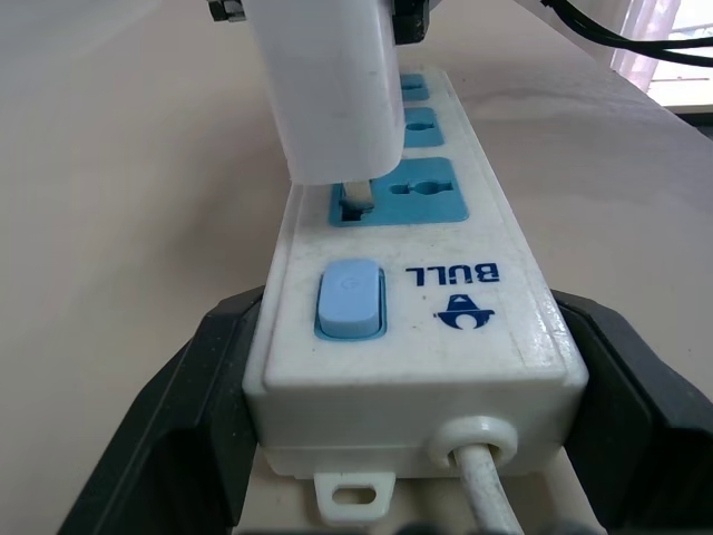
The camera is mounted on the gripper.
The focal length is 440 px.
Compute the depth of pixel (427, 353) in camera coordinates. 7.3 centimetres.
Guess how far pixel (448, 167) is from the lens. 11.9 centimetres.
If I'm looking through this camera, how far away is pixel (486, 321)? 7.7 centimetres.
